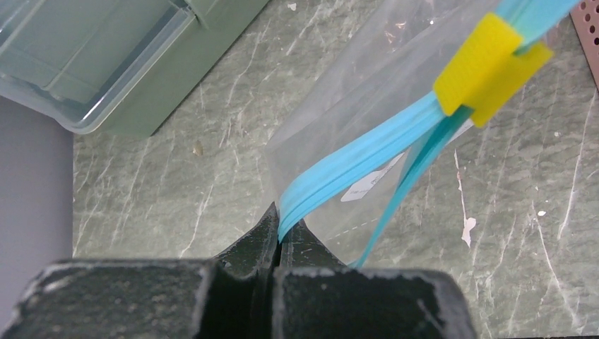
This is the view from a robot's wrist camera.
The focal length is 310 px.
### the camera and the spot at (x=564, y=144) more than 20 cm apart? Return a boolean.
true

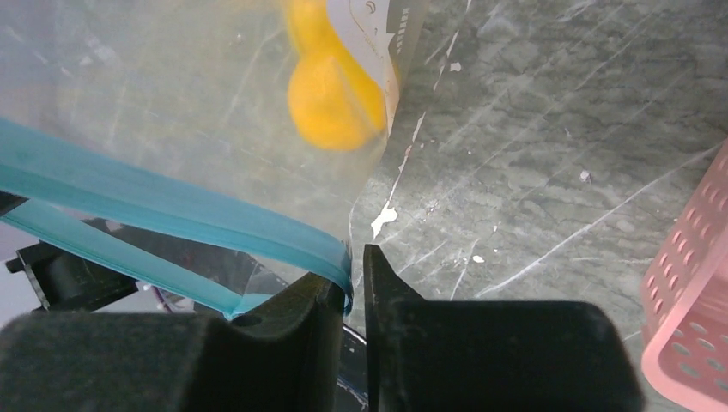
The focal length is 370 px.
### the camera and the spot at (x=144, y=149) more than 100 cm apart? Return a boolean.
false

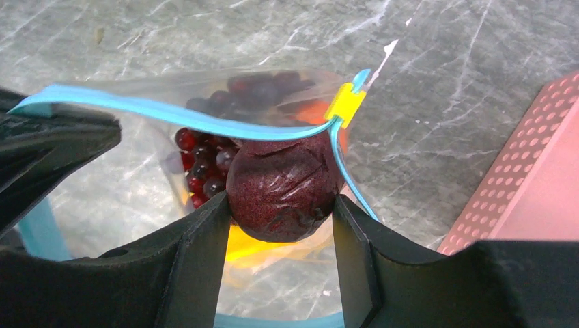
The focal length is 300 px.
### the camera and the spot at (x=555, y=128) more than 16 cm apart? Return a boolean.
true

